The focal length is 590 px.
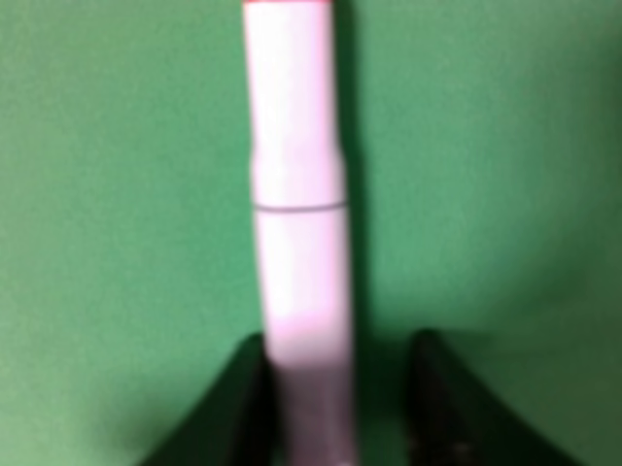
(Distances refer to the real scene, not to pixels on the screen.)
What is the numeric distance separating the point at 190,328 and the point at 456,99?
0.230 feet

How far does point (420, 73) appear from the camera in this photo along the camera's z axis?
0.348 feet

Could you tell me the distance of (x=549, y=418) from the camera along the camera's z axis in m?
0.126

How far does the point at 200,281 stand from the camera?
12.1 centimetres

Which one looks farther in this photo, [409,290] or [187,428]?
[409,290]

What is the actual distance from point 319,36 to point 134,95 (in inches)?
1.46

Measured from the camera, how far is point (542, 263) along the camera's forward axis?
0.383 feet

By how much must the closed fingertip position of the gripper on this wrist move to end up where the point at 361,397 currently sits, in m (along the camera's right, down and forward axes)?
(0.006, 0.004, 0.001)

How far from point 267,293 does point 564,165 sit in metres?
0.060

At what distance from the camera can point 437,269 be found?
11.8 cm

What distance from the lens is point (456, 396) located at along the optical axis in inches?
3.64

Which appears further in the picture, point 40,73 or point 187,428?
point 40,73

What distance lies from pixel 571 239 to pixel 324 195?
51 mm

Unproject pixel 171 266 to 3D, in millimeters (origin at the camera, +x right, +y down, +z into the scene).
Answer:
(-29, 6, 120)

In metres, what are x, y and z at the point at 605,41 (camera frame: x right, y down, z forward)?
(0.050, -0.034, 0.104)

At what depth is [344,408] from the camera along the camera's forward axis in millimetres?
108

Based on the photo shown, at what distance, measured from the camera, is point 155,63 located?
0.352ft

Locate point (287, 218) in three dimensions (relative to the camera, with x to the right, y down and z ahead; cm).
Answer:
(-0.5, -0.3, 10.0)

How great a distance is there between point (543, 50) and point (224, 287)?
0.245 feet

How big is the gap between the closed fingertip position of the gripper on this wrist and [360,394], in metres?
0.007

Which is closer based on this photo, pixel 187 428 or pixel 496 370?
pixel 187 428

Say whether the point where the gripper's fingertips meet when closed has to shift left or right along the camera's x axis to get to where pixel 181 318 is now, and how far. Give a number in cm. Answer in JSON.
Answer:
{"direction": "left", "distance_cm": 3.2}

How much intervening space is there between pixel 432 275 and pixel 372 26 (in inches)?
1.92

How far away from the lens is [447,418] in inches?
3.60
